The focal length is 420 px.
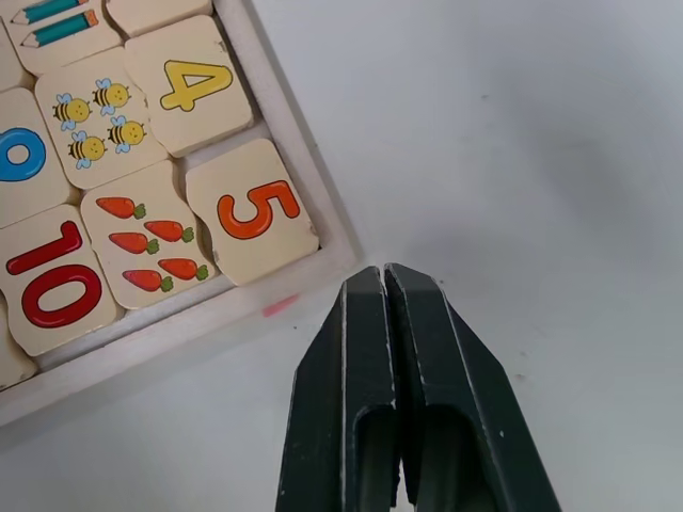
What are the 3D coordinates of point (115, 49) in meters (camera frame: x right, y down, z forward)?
(-0.063, -0.058, 0.117)

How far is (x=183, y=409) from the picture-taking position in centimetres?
11.6

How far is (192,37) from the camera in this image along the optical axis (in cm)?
11.9

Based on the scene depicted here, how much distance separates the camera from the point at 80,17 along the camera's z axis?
0.117m

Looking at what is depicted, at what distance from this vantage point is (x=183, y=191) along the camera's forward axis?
0.391 feet

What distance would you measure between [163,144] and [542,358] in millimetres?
125

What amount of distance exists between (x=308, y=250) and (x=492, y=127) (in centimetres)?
6.6

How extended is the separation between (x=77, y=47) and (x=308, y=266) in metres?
0.091

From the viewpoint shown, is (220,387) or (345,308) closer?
(345,308)

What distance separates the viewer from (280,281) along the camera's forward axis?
11.8 cm

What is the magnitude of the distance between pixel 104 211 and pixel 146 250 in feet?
0.053

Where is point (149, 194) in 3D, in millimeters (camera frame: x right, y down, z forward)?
(-52, -16, 116)

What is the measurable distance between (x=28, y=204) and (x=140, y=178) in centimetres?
3.1

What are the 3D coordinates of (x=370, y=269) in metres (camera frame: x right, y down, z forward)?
(0.008, 0.004, 0.101)

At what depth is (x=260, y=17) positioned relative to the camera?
122mm

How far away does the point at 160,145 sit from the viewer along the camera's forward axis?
117mm

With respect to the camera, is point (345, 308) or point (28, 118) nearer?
point (345, 308)

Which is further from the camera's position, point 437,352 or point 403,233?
point 403,233

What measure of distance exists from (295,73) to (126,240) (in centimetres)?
6.8

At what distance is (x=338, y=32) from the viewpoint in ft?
0.405

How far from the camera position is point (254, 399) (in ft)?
0.385
